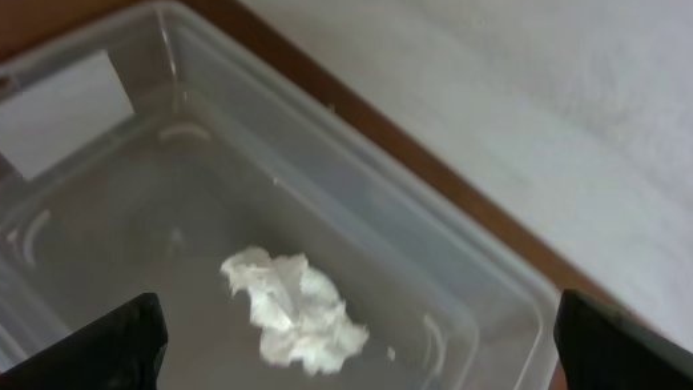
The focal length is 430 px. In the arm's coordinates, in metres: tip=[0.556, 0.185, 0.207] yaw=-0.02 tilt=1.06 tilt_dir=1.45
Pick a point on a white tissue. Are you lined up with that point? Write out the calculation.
White tissue: pixel (311, 334)
Where the gripper would land if lowered vertically: below the image
Error right in the image: about 0.003 m
Error up in the image: about 0.036 m
Image right, in the arm's axes = (cos(yaw), sin(yaw)) = (cos(-0.02), sin(-0.02)) = (1.000, -0.020)
Image up, in the arm's axes = (-sin(yaw), cos(yaw)) = (0.020, 1.000)
Move = error right * image right + error up * image up = 0.003 * (1.000, -0.020) + 0.036 * (0.020, 1.000) = (0.004, 0.036) m
New position = tip + move = (0.556, 0.185) + (0.004, 0.036) = (0.560, 0.221) m
Length of the move = sqrt(0.004^2 + 0.036^2) = 0.036 m
Lined up (within 0.02 m)? 0.036 >= 0.02, so no
